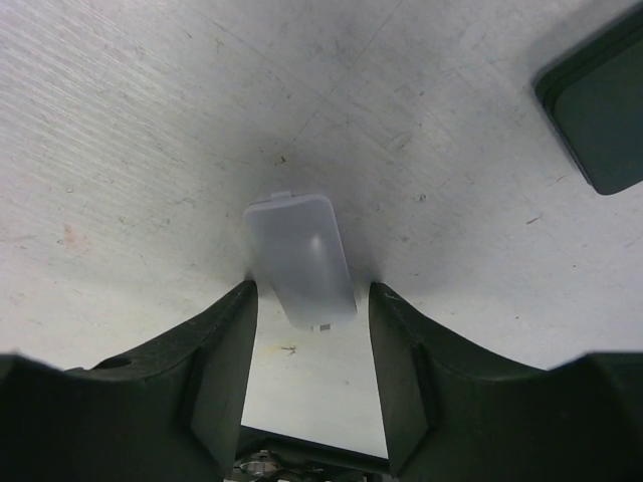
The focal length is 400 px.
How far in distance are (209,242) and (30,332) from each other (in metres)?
0.110

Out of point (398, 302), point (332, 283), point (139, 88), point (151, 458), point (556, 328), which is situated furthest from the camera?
point (556, 328)

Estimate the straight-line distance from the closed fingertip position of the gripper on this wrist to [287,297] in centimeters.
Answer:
1.0

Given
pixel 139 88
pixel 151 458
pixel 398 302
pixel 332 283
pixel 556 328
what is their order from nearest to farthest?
1. pixel 151 458
2. pixel 139 88
3. pixel 398 302
4. pixel 332 283
5. pixel 556 328

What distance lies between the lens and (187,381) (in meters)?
0.069

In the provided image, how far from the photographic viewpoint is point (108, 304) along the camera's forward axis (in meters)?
0.158

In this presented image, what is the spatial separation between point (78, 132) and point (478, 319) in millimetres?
156

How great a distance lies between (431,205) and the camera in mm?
118

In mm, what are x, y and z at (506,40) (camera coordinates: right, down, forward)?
(40, -43, 84)

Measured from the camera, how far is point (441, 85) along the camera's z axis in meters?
0.091

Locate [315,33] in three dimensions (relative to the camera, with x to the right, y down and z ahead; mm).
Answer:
(-1, -43, 83)

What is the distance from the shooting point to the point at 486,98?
9.3 cm

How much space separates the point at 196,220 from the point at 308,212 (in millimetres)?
36

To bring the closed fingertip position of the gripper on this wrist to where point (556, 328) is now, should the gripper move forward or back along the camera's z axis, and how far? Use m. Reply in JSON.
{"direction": "forward", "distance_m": 0.021}

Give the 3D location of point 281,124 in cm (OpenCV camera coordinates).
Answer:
(-0.9, -2.9, 9.8)

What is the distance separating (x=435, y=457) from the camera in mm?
70

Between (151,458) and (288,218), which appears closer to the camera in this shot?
(151,458)

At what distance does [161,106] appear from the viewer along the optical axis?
0.312 ft

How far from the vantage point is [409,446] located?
3.27 inches

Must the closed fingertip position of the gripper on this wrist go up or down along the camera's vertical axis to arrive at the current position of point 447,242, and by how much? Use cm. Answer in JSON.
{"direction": "up", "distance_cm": 1.8}

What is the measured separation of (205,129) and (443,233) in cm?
7.8

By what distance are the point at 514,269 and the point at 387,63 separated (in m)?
0.091

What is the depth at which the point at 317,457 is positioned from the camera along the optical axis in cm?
29.0

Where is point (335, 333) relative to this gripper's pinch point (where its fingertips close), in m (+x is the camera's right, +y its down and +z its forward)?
(0.010, 0.023, 0.024)

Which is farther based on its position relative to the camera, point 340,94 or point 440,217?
point 440,217

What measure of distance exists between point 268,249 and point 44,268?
0.275ft

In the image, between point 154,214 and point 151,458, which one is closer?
point 151,458
